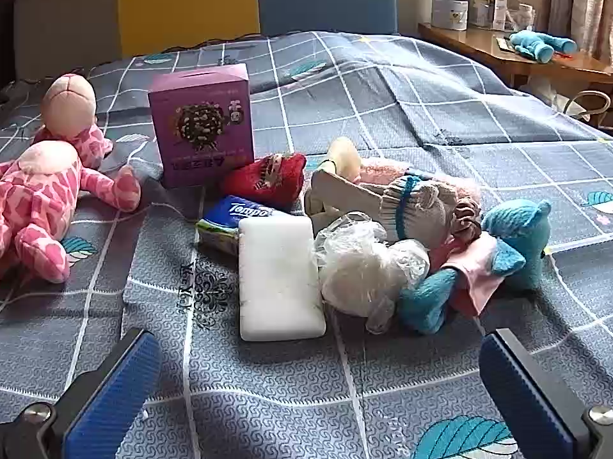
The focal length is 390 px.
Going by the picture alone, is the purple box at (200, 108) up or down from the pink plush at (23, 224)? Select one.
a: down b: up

b

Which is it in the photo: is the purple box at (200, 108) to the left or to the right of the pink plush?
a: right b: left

a

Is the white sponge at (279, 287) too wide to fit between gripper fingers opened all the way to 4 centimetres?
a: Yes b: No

a

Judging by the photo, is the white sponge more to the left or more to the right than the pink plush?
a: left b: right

b

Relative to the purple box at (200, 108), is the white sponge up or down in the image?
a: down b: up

a

